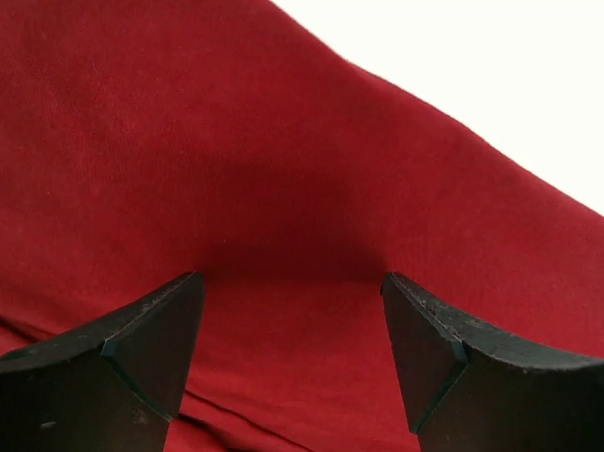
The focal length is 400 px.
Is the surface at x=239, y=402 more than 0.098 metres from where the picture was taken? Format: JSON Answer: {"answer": true}
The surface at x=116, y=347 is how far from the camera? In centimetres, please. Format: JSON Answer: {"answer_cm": 8.3}
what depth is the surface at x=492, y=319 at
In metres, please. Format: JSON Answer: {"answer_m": 0.155}
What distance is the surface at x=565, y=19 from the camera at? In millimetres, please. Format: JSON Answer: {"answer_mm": 124}
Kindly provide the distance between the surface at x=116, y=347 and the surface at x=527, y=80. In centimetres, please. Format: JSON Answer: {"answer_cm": 14.5}
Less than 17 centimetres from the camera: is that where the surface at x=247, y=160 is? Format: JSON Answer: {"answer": true}
